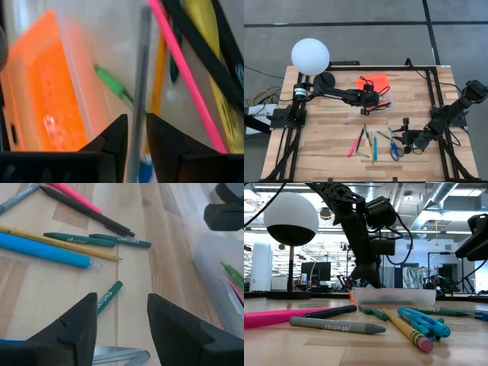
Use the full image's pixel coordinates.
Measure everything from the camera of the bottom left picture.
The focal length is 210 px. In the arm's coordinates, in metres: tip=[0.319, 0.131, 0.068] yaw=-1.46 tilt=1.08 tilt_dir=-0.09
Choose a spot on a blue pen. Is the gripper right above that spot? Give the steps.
Blue pen: at (22, 244)
Spot straight below the gripper: (79, 351)
Gap right in the image ≈ -0.067 m
Gap up in the image ≈ 0.093 m
Image right, in the arm's axes = (cos(yaw), sin(yaw)) = (cos(-1.46), sin(-1.46)) = (0.111, -0.994)
Image up, in the arm's axes = (-sin(yaw), cos(yaw)) = (0.994, 0.111)
Move = gap right × image right + gap up × image up = -0.067 × (0.111, -0.994) + 0.093 × (0.994, 0.111) = (0.085, 0.077) m
Target = tip + move = (0.319, 0.131) + (0.085, 0.077) = (0.404, 0.208) m
Distance to move = √(0.085² + 0.077²) = 0.115 m
Lined up (within 0.02 m)? 0.115 ≥ 0.02, so no
